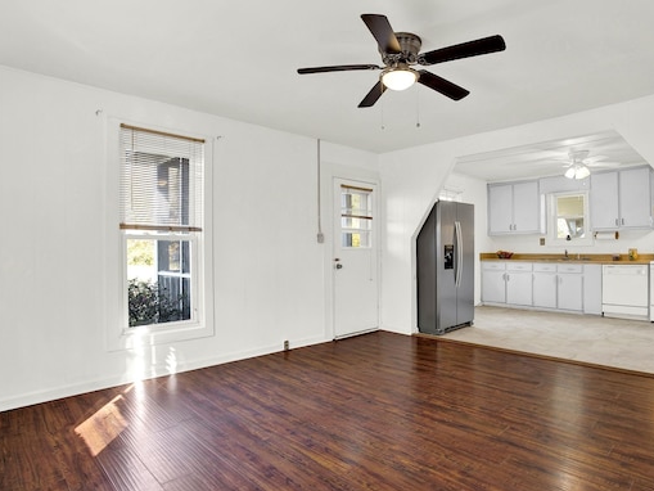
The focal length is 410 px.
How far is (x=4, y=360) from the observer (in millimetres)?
3156

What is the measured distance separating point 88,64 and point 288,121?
6.07ft

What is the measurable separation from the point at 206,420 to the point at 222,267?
1730mm

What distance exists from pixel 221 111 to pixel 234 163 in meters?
0.54

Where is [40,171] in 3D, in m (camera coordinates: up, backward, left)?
(0.57, -3.33, 2.22)

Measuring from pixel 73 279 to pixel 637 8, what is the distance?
14.2ft

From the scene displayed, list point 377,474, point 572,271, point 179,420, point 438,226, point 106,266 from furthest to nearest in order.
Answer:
point 572,271 → point 438,226 → point 106,266 → point 179,420 → point 377,474

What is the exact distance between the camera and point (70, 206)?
11.3 ft

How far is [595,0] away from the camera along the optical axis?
2.18 metres

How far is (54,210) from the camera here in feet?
11.1

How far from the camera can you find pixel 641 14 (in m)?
2.29

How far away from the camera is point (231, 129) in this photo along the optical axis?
440 centimetres

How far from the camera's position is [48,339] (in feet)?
10.9

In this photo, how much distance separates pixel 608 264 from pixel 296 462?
6.24 m

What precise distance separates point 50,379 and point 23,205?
1372mm

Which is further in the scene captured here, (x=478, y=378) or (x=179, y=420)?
(x=478, y=378)

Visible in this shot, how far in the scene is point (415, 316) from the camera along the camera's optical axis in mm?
5566

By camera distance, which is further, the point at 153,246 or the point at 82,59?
the point at 153,246

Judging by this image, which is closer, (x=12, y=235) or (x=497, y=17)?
(x=497, y=17)

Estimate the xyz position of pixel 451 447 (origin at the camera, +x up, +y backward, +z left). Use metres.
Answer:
(-1.21, -2.37, -0.75)

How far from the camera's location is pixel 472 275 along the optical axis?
6055 mm

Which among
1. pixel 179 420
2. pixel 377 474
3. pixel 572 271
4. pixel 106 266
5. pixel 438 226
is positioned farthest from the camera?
pixel 572 271

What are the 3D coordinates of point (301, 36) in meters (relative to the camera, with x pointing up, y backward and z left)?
(1.33, -2.65, 0.16)
